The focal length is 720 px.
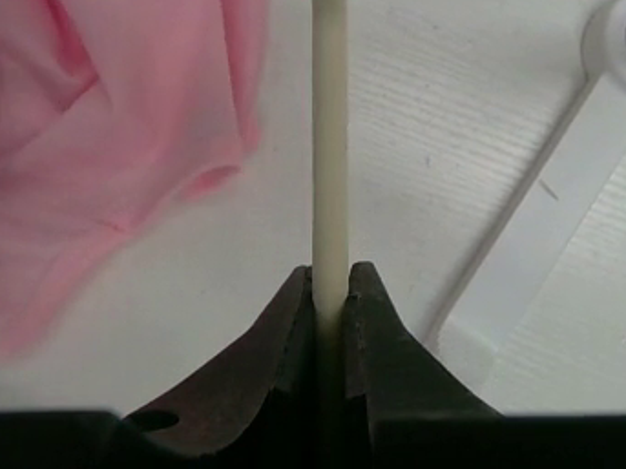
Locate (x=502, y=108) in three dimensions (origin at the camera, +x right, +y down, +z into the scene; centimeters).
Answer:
(9.2, -6.1, 34.0)

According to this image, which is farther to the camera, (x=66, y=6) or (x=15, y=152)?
(x=15, y=152)

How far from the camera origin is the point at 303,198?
343 millimetres

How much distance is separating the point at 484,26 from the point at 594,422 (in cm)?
33.5

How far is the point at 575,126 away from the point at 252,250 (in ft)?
0.525

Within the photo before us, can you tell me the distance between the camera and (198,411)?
7.8cm

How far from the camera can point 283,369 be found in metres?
0.091

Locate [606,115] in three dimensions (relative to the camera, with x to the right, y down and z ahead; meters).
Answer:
(0.135, -0.054, 0.319)

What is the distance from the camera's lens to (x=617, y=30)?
1.031ft

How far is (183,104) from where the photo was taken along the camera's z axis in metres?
0.335

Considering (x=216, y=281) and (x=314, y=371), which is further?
(x=216, y=281)

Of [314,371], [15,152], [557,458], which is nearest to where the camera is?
[557,458]

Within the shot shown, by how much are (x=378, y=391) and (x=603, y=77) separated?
283 millimetres

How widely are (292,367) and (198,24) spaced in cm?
26.0

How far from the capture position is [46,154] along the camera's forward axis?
0.338 meters

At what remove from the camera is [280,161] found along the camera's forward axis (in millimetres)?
343

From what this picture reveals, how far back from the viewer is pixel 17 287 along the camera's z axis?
346 mm

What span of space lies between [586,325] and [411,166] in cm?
11.2

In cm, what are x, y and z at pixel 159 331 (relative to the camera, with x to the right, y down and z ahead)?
(-7.0, 4.4, 34.3)

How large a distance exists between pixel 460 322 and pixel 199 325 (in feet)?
0.394

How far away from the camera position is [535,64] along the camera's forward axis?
1.117ft

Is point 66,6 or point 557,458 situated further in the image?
point 66,6

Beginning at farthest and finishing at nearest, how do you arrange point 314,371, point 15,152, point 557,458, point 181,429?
point 15,152 → point 314,371 → point 181,429 → point 557,458
